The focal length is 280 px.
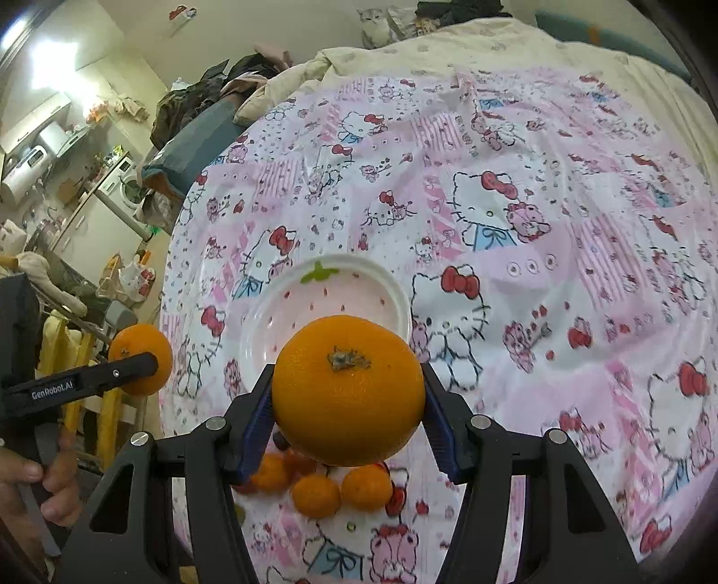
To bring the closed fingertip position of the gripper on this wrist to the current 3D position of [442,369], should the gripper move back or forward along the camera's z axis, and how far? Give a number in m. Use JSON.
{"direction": "forward", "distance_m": 0.103}

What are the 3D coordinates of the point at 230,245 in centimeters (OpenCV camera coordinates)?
(-20.3, -9.4, 44.3)

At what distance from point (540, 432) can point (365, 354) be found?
0.191m

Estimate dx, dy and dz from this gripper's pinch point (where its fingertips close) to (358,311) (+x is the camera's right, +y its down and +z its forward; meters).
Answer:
(0.011, -0.024, 0.182)

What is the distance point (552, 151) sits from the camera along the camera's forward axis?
0.267 metres

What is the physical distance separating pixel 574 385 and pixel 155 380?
1.163 feet

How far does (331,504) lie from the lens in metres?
0.193

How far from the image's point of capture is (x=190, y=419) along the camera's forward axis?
293 millimetres

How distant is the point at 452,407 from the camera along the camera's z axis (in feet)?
0.274

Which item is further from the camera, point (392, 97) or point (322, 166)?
point (392, 97)

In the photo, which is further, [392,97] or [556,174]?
[392,97]

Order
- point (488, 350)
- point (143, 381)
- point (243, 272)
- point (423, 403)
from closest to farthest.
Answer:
point (423, 403)
point (143, 381)
point (488, 350)
point (243, 272)

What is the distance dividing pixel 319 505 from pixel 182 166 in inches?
24.42

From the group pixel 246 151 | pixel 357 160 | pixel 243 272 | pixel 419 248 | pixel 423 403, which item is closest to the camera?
pixel 423 403

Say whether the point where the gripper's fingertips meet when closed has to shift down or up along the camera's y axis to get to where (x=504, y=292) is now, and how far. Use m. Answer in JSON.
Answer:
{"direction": "up", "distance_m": 0.044}

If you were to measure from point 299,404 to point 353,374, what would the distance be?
0.021 m

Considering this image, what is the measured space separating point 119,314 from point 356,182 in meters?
1.907

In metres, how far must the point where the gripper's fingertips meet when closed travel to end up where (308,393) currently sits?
0.044

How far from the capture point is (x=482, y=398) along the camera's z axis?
0.204 meters

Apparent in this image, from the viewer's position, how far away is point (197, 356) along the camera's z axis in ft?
1.075

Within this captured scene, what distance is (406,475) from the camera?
20.0 centimetres

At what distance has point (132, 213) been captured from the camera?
1927mm

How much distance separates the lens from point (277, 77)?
69.9cm

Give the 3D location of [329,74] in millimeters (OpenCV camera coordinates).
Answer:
(-57, -697, 650)

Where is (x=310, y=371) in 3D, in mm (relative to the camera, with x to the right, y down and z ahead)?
(-13, 24, 91)

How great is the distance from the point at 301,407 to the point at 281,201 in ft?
1.474

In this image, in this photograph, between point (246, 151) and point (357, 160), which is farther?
point (246, 151)
